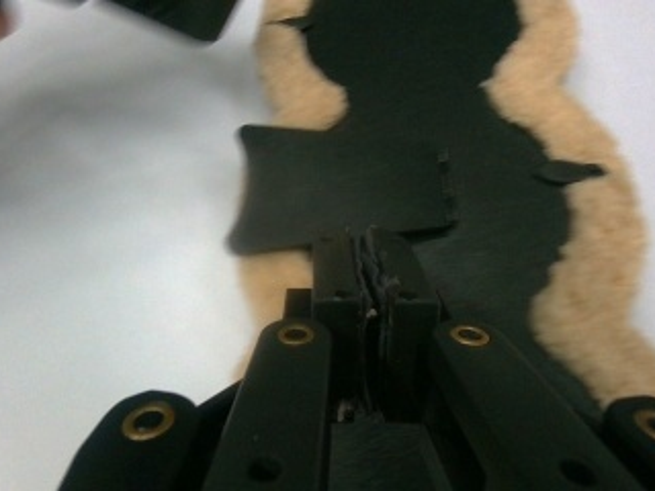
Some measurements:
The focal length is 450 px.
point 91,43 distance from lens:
23.9 cm
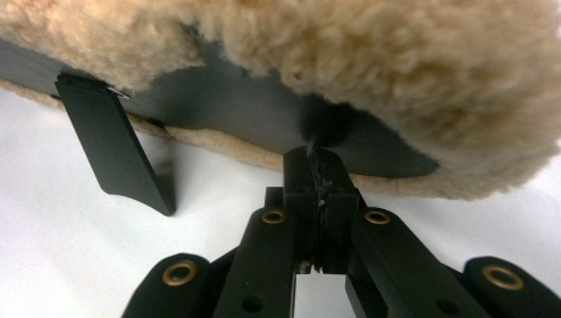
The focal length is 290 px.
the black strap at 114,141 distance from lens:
12.9 cm
